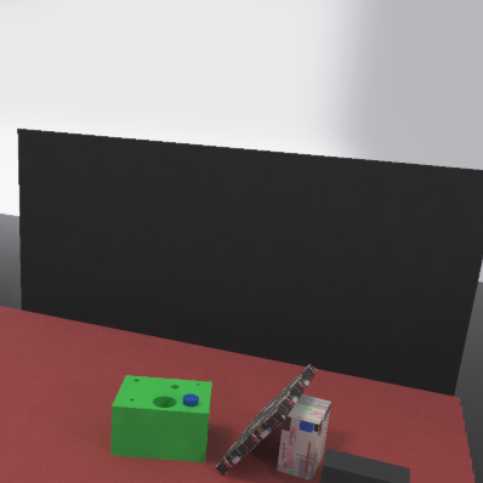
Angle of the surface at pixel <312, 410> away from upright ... 90°
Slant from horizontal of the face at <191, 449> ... 90°
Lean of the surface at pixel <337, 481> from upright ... 0°
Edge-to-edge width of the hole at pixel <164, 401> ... 3.5 centimeters
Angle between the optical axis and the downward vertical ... 80°
